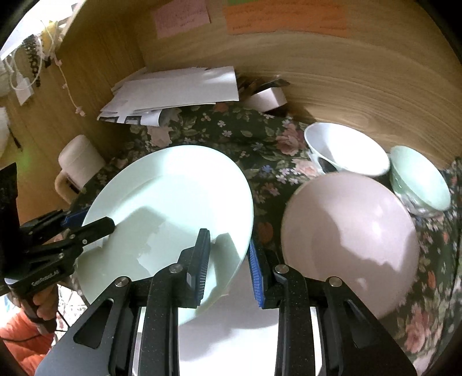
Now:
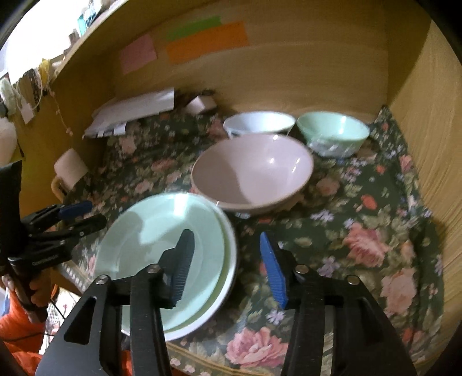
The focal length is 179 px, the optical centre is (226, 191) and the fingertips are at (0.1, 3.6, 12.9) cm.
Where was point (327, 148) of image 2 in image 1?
[416, 207]
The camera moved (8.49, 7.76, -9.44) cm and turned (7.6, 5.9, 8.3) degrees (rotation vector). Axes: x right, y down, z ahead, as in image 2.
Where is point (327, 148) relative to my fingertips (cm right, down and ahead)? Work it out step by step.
Match in image 1: (416, 207)
Lens distortion: too large to triangulate
Estimated depth ~ 25.6 cm
Right of the camera ~ 16.8 cm
Down from the camera ~ -7.2 cm
From the fingertips = (right, down, depth) - fingertips = (16.8, -7.2, 25.6) - (0.1, 3.6, 12.9) = (16.7, -10.8, 12.7) cm
Between the fingers? no
